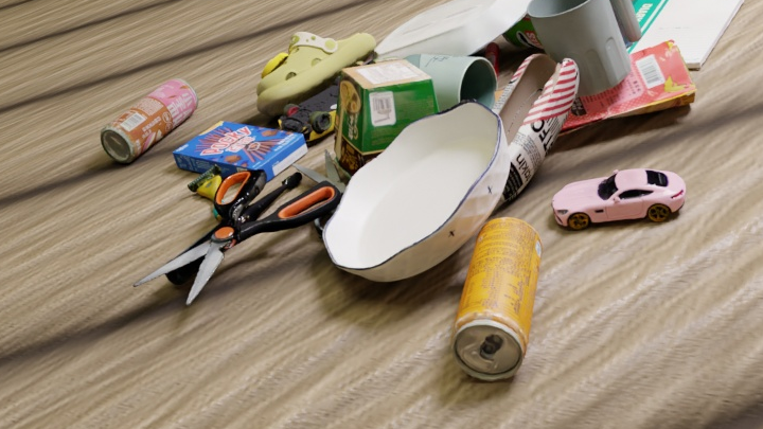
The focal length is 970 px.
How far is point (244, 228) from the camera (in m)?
0.968
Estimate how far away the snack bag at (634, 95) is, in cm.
107.1
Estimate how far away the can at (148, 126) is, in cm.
131.1
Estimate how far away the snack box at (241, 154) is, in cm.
118.9
